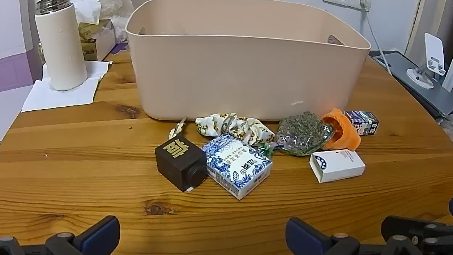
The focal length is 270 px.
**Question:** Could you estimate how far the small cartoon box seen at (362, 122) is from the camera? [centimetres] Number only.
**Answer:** 31.1

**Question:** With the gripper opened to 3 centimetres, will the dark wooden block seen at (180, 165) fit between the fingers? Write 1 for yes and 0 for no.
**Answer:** 0

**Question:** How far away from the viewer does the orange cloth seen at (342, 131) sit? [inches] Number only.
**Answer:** 11.1

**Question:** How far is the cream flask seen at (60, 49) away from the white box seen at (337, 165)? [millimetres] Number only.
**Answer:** 405

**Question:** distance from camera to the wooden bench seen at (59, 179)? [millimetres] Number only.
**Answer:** 262

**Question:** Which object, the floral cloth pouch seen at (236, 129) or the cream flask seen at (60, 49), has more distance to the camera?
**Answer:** cream flask

